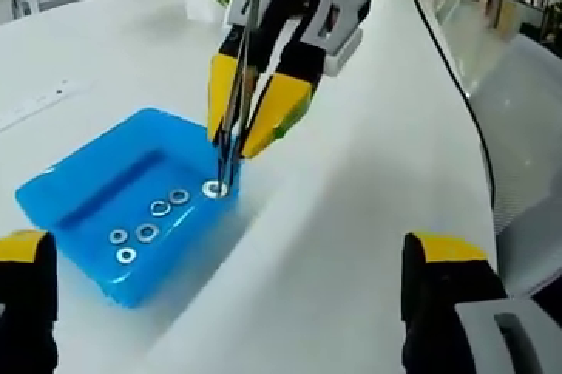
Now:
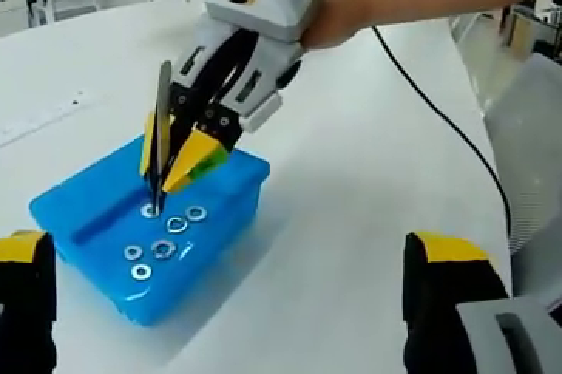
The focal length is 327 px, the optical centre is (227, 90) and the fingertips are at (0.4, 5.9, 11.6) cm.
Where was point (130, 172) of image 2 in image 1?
[114, 157]
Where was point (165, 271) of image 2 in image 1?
[150, 254]
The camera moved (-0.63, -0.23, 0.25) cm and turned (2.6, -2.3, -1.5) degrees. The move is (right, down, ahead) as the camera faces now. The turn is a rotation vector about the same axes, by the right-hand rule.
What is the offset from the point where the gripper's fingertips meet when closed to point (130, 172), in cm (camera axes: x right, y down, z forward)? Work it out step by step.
In image 1: (114, 157)
Lens distortion: small
With the camera's turn undone = (114, 157) rotated by (-2.6, 2.3, 1.5) degrees = (126, 169)
Parallax in x = 126 - 130 = -4 px, too small to triangulate
Depth by eye ≈ 28.9 cm
Right of the camera ≈ -9.0 cm
Down from the camera ≈ 7.6 cm
Offset = (right, down, depth) - fingertips = (-9.0, 7.6, 28.9) - (0.4, 5.9, 11.6) = (-9.4, 1.7, 17.3) cm
Would closing now pinch that exact spot? no
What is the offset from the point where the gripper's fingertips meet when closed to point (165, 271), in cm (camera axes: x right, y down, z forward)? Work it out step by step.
In image 1: (150, 254)
Lens distortion: too large to triangulate
Depth by eye ≈ 17.0 cm
Right of the camera ≈ -3.6 cm
Down from the camera ≈ 10.7 cm
Offset = (right, down, depth) - fingertips = (-3.6, 10.7, 17.0) - (0.4, 5.9, 11.6) = (-4.0, 4.8, 5.4) cm
Would closing now pinch that exact spot? no
